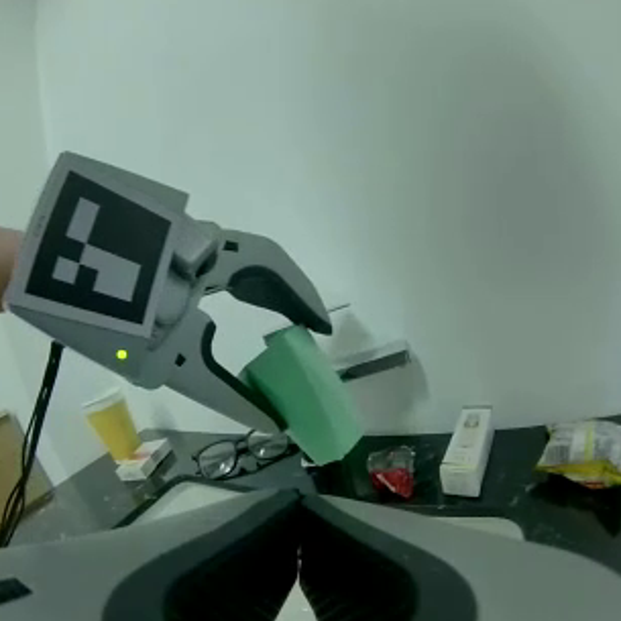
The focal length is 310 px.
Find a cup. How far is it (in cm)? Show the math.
Location: (302, 391)
Opposite edges: (265, 343), (351, 449)
Apparent size = √((351 - 265)² + (449 - 343)²) = 136 px
Physical size ≈ 9.7 cm
Depth = focal length · physical size / apparent size = 310 · 9.7 / 136 = 22.1 cm
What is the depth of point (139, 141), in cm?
41.3
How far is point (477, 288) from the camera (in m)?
0.279
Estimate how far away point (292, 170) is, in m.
0.326
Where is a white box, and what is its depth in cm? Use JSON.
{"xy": [465, 444], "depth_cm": 25.7}
